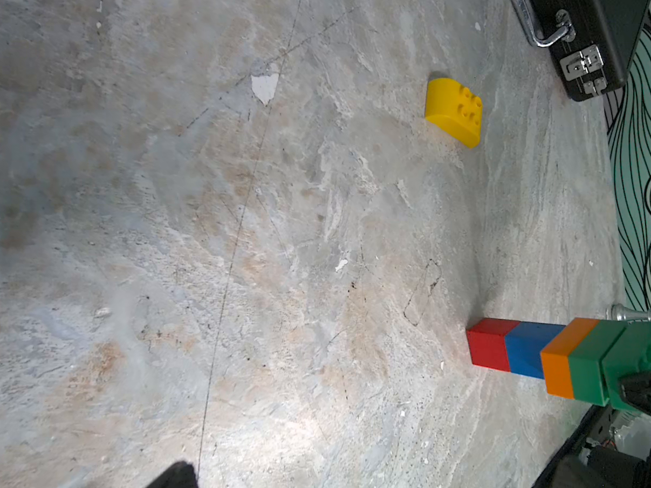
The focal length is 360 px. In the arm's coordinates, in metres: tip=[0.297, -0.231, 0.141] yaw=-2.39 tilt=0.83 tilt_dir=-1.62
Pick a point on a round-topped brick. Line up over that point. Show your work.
Round-topped brick: pixel (453, 113)
Spot straight below the gripper: (224, 380)
Error right in the image ≈ 0.172 m
Error up in the image ≈ 0.183 m
Image right, in the arm's axes = (cos(yaw), sin(yaw)) = (cos(-2.39), sin(-2.39)) = (-0.731, -0.683)
Image up, in the arm's axes = (-sin(yaw), cos(yaw)) = (0.683, -0.731)
Move = error right * image right + error up * image up = 0.172 * (-0.731, -0.683) + 0.183 * (0.683, -0.731) = (-0.001, -0.251) m
New position = tip + move = (0.297, -0.231) + (-0.001, -0.251) = (0.296, -0.482) m
Distance to move = sqrt((-0.001)^2 + (-0.251)^2) = 0.251 m
Lined up before the move (within 0.02 m)? 0.251 >= 0.02, so no
